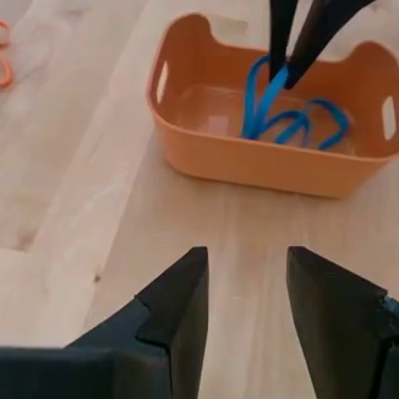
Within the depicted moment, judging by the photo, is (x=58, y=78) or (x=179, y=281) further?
(x=58, y=78)

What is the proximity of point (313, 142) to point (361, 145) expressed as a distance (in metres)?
0.03

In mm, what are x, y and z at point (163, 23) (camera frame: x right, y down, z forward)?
(-31, -152, 345)

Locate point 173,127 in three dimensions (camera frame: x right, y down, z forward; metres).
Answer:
(-0.014, -0.038, 0.213)

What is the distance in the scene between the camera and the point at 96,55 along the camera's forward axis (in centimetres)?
32.2

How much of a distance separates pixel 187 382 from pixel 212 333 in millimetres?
150

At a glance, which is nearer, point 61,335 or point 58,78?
point 61,335

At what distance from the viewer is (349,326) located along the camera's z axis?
0.07 m

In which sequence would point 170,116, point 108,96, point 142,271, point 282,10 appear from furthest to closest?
point 108,96 → point 170,116 → point 142,271 → point 282,10

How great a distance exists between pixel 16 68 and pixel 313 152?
239 mm

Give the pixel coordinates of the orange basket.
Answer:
[281, 106]

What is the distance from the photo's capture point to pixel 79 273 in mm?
233

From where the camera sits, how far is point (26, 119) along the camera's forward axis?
0.940 ft

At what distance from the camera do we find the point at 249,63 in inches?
11.23

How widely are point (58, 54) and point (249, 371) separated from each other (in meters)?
0.27

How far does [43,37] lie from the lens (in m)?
0.33

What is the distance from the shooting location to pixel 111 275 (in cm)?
23.3

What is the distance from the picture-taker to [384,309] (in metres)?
0.07
